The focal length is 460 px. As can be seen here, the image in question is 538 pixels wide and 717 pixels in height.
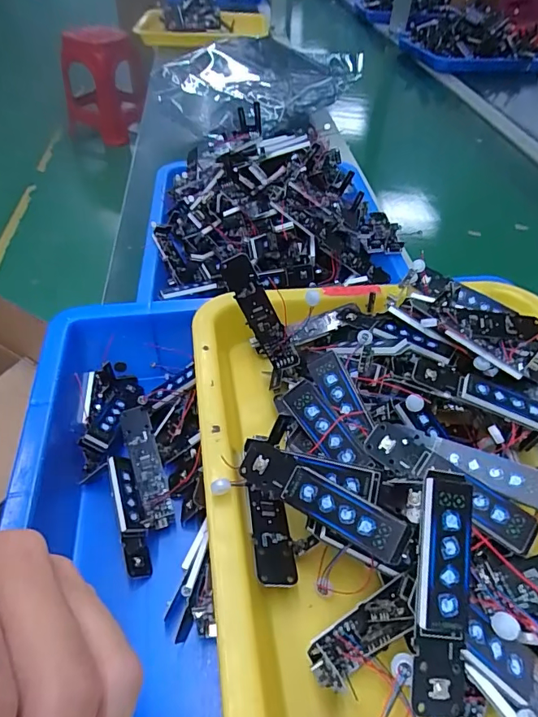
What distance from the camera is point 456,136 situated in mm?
1450

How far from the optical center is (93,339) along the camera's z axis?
0.352 metres

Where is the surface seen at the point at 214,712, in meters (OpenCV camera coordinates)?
(-0.028, 0.180, 0.234)

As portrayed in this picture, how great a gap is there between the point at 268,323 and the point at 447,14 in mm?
1291

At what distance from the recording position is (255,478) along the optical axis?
21.3 cm

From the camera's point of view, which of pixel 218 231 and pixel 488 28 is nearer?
pixel 218 231

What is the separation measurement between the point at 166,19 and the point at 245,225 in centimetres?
130.8

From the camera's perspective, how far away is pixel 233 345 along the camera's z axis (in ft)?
1.073

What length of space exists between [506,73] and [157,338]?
123.6 centimetres

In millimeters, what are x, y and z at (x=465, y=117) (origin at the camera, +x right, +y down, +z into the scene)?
(568, -697, 1333)

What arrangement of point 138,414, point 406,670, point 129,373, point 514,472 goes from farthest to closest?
point 129,373, point 138,414, point 514,472, point 406,670

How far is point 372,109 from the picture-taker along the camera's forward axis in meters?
1.642

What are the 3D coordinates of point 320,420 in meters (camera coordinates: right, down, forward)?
(0.025, 0.030, 0.225)

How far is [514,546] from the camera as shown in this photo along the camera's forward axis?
191mm

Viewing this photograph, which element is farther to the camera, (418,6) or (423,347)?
(418,6)

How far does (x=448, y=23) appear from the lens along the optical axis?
3.747ft

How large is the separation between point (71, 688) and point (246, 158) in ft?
1.428

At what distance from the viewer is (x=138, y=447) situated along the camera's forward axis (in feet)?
1.021

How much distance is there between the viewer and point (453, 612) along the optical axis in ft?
0.513

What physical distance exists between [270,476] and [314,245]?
0.278 meters

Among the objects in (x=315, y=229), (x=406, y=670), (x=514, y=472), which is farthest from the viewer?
(x=315, y=229)

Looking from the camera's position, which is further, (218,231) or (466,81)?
(466,81)

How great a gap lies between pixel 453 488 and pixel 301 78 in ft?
2.611
